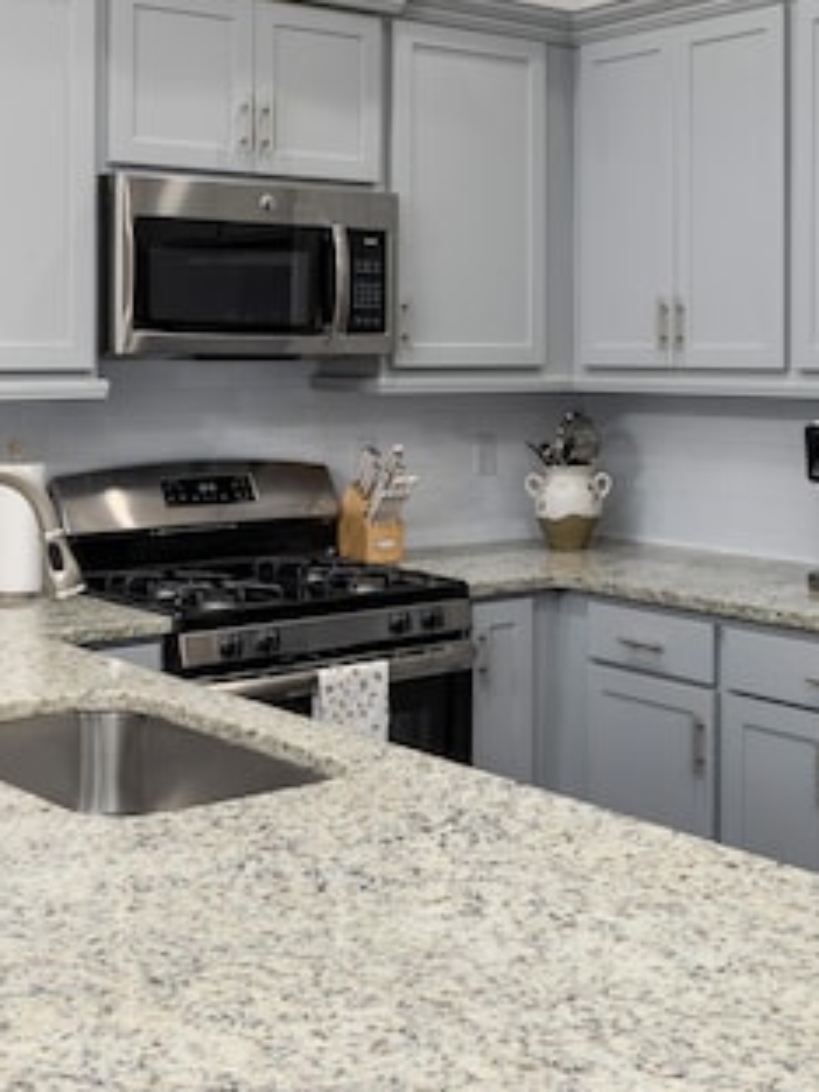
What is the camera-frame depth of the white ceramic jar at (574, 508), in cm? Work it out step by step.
Opposite edges: (569, 464), (569, 551)
Actual size across the view ≈ 22.7 cm
Size in pixels = 551 - 464 = 87 px
Focal length ≈ 1720 px
Distance = focal length × actual size / size in pixels = 1720 × 22.7 / 87 = 448.8 cm
